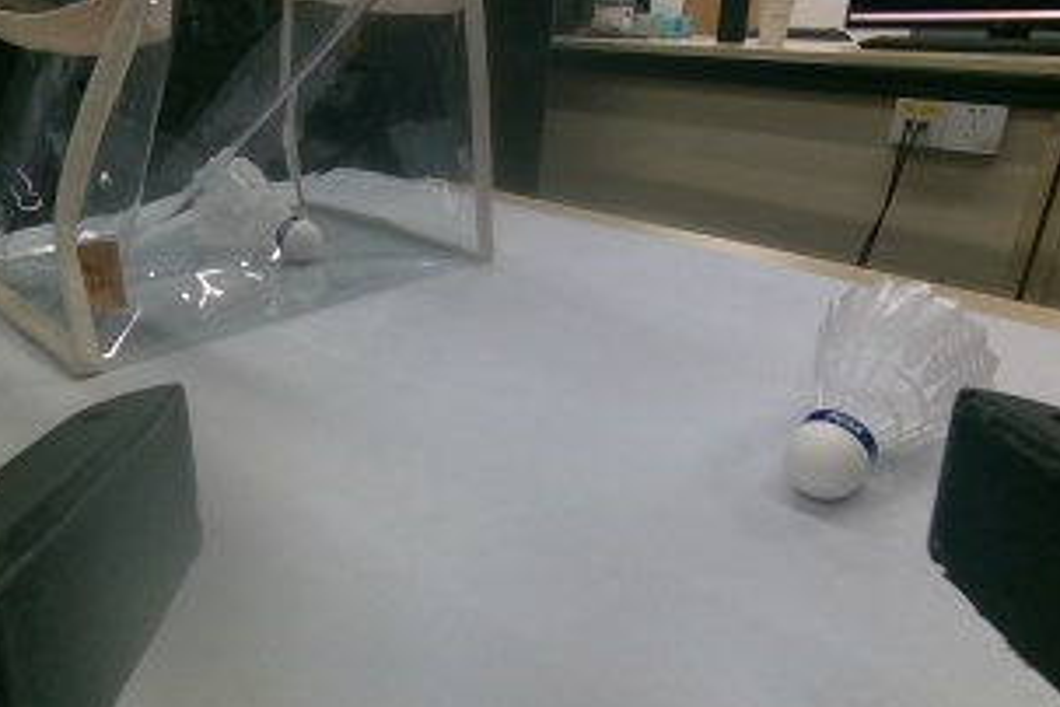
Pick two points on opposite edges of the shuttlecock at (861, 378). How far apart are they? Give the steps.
True size ≈ 4.9 cm
Endpoints: (820, 334), (918, 439)
Apparent size = √((918 - 820)² + (439 - 334)²) = 144 px
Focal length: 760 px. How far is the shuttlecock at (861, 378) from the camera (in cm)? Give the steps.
Depth = focal length × true size / apparent size = 760 × 4.9 / 144 = 25.9 cm
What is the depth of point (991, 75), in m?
1.092
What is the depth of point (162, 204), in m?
0.357
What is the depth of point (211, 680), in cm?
18.3
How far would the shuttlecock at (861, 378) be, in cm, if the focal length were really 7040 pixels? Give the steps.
Depth = focal length × true size / apparent size = 7040 × 4.9 / 144 = 239.6 cm
